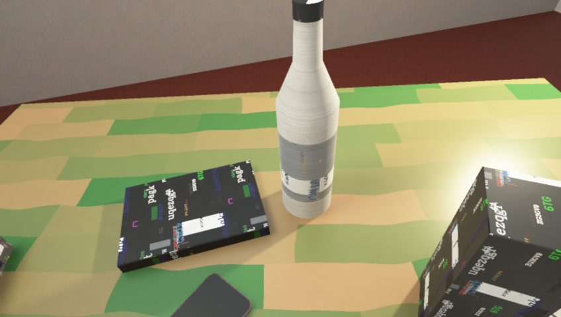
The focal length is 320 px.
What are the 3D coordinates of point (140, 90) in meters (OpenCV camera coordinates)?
(-1.025, -0.497, 2.322)

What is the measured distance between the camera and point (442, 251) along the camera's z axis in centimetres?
32.8

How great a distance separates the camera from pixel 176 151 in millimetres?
605

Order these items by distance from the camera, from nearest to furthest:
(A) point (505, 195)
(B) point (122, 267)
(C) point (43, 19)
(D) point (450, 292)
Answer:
1. (A) point (505, 195)
2. (D) point (450, 292)
3. (B) point (122, 267)
4. (C) point (43, 19)

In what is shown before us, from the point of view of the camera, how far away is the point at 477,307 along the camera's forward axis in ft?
0.94

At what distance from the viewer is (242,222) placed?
1.499ft

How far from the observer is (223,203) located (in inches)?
19.01

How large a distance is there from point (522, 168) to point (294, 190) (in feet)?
1.29

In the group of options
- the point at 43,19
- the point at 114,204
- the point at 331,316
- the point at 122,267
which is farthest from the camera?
the point at 43,19

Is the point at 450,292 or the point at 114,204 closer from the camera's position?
the point at 450,292

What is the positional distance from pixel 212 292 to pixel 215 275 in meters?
0.02

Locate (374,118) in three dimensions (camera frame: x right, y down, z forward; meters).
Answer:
(0.190, -0.081, 0.645)

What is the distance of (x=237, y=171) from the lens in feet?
1.74

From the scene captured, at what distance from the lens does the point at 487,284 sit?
0.26 meters

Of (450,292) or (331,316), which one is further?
(331,316)

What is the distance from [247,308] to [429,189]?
331mm

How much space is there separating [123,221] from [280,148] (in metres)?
0.26

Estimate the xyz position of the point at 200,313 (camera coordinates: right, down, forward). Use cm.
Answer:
(-9.6, 18.6, 38.1)

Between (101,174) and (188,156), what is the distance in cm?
15.6

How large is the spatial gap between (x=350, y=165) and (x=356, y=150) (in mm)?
40

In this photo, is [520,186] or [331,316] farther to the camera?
[331,316]

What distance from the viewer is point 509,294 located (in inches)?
10.12

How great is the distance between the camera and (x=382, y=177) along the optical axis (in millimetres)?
530
